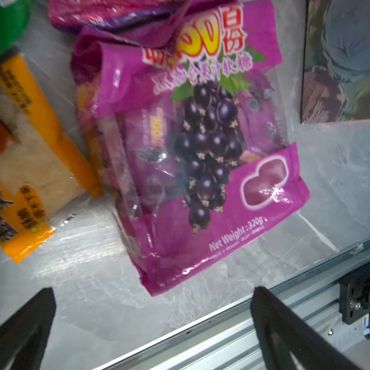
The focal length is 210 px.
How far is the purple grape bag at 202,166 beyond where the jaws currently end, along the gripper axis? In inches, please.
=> About 2.0 inches, forward only.
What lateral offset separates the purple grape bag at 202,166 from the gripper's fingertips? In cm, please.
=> Maybe 2.9 centimetres right.
